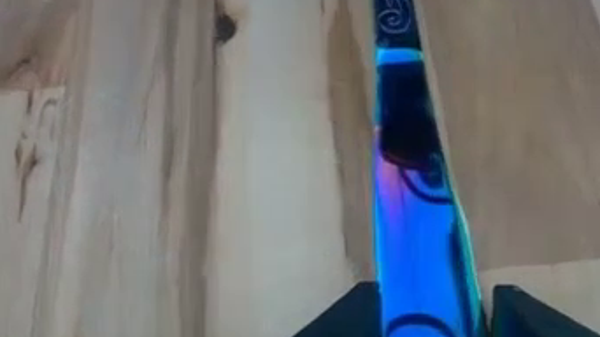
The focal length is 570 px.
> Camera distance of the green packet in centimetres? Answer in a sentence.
I don't see any green packet in this image.
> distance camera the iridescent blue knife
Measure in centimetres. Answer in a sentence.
The image puts the iridescent blue knife at a depth of 10.5cm.
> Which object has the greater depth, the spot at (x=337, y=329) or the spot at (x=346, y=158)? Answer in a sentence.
Of the spot at (x=337, y=329) and the spot at (x=346, y=158), the one with the larger depth is the spot at (x=346, y=158).
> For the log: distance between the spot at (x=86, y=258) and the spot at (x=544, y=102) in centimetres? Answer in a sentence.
The spot at (x=544, y=102) lies at a distance from the spot at (x=86, y=258) of about 10.2cm.
